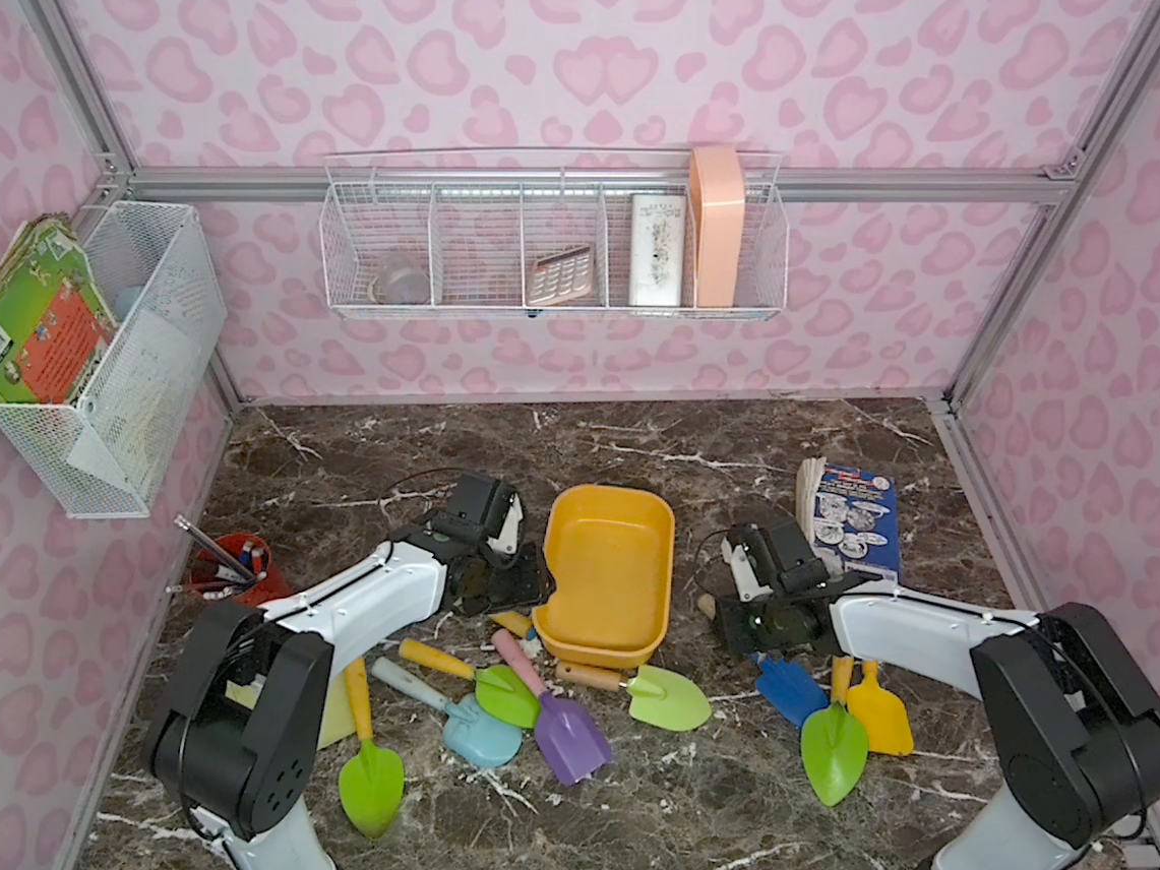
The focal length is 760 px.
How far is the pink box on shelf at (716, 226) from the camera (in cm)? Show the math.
True size ≈ 18.4 cm
Endpoints: (716, 145), (716, 308)
Size in the image = 308 - 145 = 163 px
Depth = focal length * true size / size in the image = 760 * 18.4 / 163 = 85.8 cm
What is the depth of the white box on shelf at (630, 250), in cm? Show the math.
True size ≈ 13.8 cm
Endpoints: (630, 307), (631, 194)
Size in the image = sqrt((631 - 630)^2 + (307 - 194)^2) = 113 px
Depth = focal length * true size / size in the image = 760 * 13.8 / 113 = 92.8 cm
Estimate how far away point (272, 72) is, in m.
0.888
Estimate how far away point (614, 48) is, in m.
0.874
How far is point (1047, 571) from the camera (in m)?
1.074
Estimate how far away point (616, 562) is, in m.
1.037
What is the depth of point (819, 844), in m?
0.812
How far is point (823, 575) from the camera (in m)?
0.768
